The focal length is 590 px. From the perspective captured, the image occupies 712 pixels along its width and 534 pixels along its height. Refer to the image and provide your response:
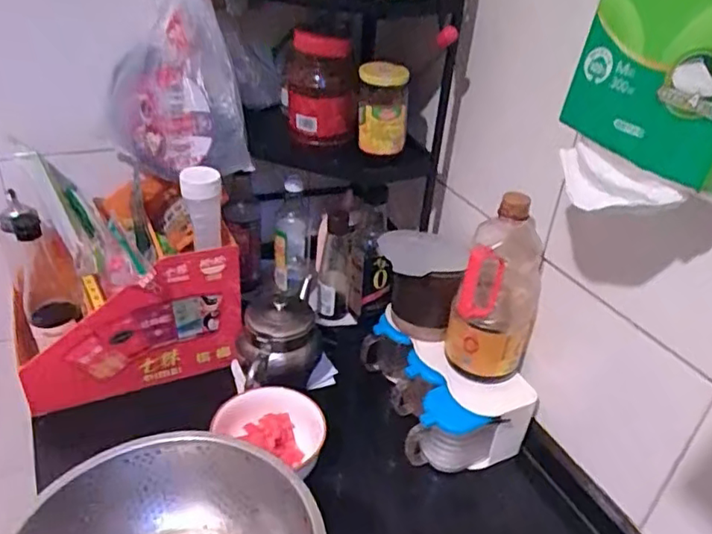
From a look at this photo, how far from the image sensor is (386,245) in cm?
101.0

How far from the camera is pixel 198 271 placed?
34.08 inches

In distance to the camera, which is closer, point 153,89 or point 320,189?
point 153,89

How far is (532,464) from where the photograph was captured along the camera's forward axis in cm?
81.1

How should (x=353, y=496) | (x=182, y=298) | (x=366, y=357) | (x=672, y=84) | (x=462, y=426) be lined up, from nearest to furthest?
(x=672, y=84) → (x=462, y=426) → (x=182, y=298) → (x=366, y=357) → (x=353, y=496)

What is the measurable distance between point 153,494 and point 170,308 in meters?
0.39

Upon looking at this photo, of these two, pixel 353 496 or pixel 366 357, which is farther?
pixel 353 496

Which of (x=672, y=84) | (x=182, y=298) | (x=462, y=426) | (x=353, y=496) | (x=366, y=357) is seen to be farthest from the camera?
(x=353, y=496)

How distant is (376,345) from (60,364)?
1.533 feet

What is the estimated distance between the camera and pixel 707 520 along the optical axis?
65.4cm

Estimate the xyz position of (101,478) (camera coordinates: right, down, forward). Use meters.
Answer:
(-0.214, 0.177, 0.494)

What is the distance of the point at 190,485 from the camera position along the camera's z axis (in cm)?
51.9

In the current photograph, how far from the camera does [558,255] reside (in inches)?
31.28

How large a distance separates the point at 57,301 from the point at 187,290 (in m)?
0.25

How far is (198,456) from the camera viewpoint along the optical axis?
20.20 inches

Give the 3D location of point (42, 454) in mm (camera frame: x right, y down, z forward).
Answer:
(-469, 281, 884)

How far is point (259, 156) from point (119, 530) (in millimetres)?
667

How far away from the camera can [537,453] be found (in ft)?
2.74

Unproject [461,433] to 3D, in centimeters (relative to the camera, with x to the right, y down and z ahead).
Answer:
(14.1, 22.3, 78.8)

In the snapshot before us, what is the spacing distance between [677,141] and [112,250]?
2.632ft

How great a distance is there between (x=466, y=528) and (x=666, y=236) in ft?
1.57

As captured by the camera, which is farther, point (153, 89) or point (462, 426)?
point (153, 89)

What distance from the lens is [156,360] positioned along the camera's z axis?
904 mm
